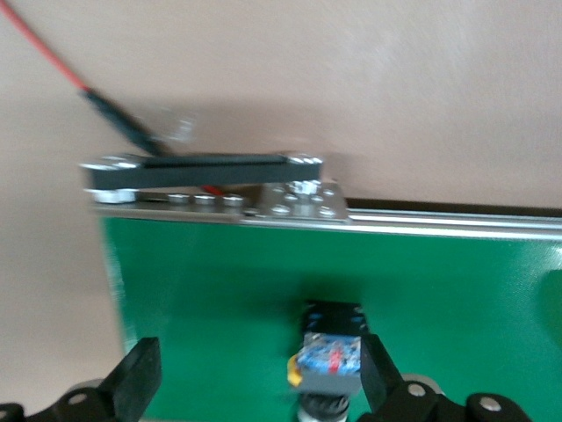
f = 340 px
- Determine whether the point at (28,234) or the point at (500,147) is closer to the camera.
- The point at (500,147)
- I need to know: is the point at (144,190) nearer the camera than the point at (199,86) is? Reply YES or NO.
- YES
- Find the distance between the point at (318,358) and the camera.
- 0.178 m
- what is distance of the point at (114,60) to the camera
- 0.211 m
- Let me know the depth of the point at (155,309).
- 0.198 m
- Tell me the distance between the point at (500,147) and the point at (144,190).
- 0.224 m
